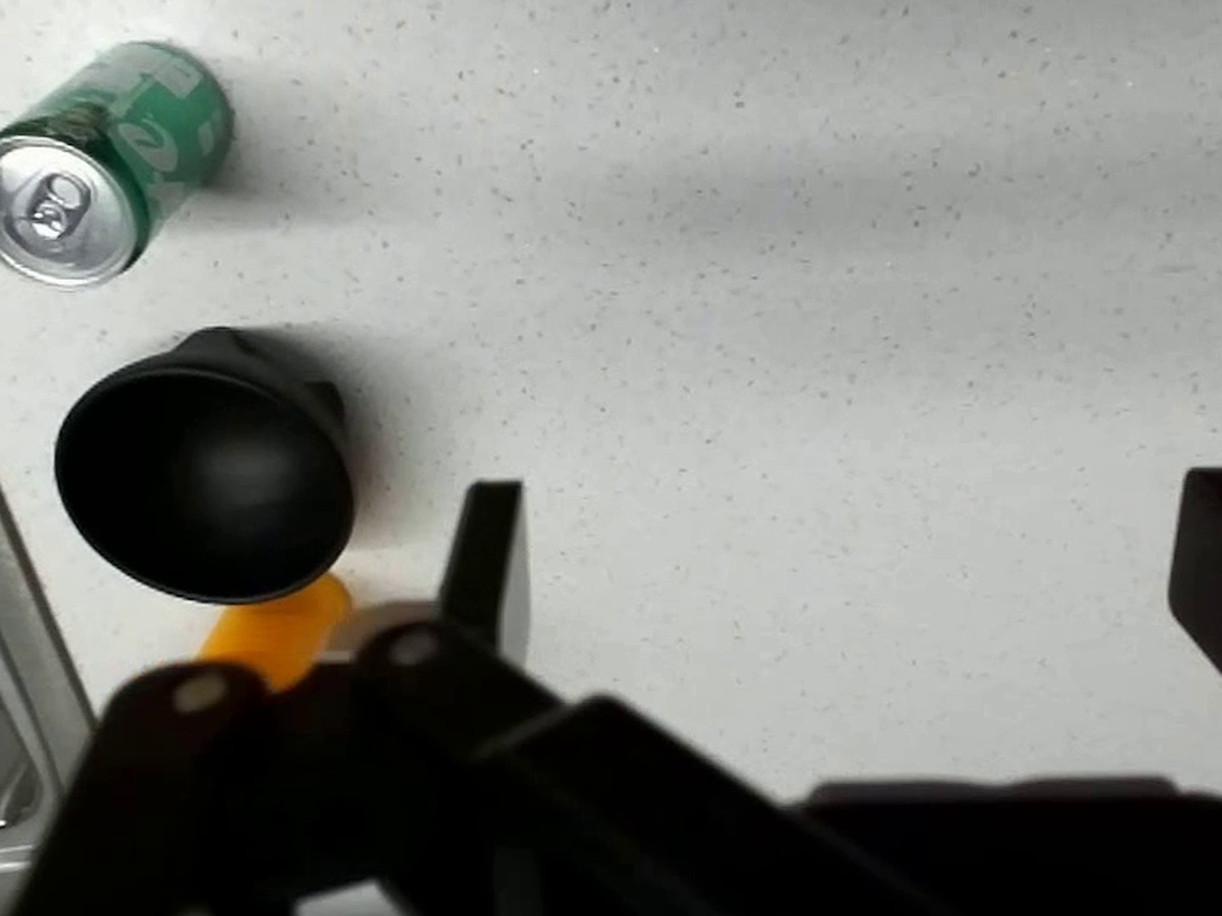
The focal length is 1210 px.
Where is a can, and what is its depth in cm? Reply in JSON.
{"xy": [80, 179], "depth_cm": 38.8}
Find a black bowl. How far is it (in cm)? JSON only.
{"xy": [205, 488], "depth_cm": 56.9}
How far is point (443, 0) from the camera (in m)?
0.453
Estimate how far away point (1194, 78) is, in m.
0.463
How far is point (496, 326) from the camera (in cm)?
52.9
